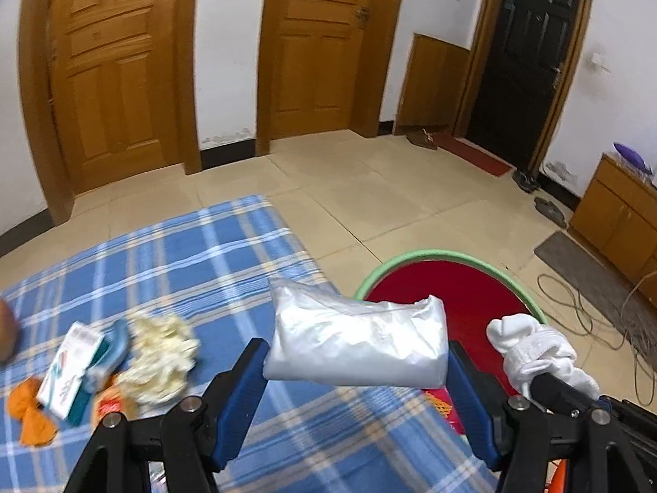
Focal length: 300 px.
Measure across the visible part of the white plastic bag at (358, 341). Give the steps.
Real size ~ 3.2 cm
Edge pixels: (354, 386), (362, 301)
Size in the image = sqrt((362 - 354)**2 + (386 - 301)**2) = 85 px
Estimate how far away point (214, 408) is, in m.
0.071
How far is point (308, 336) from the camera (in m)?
0.101
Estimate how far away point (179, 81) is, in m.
1.113
